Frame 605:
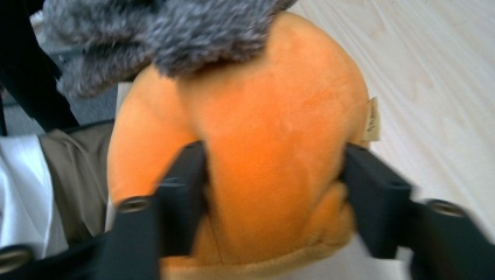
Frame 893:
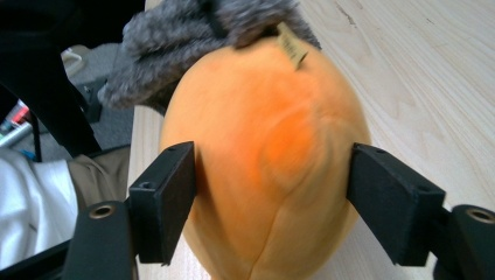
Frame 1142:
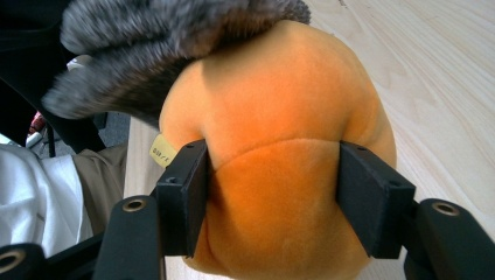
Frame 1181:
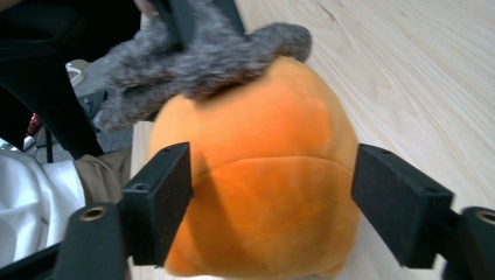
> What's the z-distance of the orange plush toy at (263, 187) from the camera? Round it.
Its depth is about 11 centimeters.
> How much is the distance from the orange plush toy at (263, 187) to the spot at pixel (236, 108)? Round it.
Roughly 4 centimeters in a straight line.
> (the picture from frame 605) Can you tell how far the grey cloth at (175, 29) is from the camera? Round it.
The depth is 8 centimeters.
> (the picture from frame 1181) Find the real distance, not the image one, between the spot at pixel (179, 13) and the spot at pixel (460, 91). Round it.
Roughly 25 centimeters.
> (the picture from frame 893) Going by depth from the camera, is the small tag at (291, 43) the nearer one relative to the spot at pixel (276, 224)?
Nope.
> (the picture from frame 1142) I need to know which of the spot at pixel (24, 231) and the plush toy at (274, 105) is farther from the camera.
The spot at pixel (24, 231) is farther.
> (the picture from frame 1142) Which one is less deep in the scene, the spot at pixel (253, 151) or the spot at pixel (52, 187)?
The spot at pixel (253, 151), it seems.
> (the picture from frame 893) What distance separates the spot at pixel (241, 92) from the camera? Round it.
It's about 11 centimeters away.
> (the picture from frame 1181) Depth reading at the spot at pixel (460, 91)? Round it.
Looks like 23 centimeters.
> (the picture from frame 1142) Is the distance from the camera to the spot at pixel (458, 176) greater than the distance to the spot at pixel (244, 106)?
Yep.
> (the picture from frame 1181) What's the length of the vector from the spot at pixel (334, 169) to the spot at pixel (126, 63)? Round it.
It's about 12 centimeters.
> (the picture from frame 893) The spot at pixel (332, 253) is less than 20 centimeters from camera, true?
Yep.
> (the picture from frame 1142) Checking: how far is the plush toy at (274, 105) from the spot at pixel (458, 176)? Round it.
roughly 16 centimeters
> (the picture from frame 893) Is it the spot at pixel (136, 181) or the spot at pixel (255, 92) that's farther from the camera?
Probably the spot at pixel (255, 92).
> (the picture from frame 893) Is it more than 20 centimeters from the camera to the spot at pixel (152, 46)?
Nope.
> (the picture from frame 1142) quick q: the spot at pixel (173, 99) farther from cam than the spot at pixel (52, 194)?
Nope.
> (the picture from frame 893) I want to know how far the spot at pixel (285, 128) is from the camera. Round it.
8 centimeters, roughly.
